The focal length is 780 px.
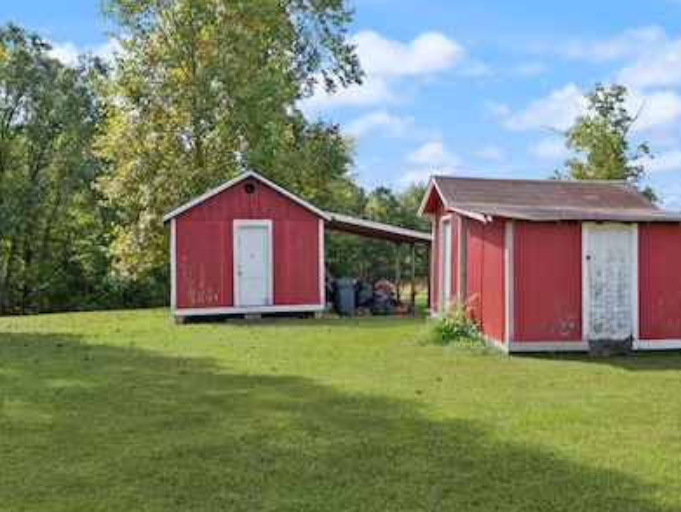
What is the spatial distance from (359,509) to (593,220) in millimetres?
7107

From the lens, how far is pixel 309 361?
9.99m

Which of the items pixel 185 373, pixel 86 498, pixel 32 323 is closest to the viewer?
pixel 86 498

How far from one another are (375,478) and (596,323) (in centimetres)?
672

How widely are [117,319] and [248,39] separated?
363 inches

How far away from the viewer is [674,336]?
11.0 m

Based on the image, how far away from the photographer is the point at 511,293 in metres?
10.6

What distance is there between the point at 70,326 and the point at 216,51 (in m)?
9.72

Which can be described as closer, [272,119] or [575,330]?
[575,330]

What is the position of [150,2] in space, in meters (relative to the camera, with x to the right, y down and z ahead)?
(-5.20, -7.00, 21.92)

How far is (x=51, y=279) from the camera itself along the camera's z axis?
28678 millimetres

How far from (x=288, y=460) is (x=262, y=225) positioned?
1102 centimetres

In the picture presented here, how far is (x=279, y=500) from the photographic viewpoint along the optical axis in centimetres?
463

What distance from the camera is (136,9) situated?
21.9 meters

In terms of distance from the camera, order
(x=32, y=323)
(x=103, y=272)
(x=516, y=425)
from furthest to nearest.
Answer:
1. (x=103, y=272)
2. (x=32, y=323)
3. (x=516, y=425)

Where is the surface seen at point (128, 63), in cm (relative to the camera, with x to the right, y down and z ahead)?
(-574, -525, 2172)

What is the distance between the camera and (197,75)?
21513 mm

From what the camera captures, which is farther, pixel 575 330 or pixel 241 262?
pixel 241 262

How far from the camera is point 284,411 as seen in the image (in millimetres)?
6976

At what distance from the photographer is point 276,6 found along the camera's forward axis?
75.4 ft

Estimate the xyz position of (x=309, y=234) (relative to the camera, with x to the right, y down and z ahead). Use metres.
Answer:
(-0.64, -0.46, 16.51)

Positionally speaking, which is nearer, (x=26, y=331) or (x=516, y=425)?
(x=516, y=425)

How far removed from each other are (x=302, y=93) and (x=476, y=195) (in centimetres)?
1586
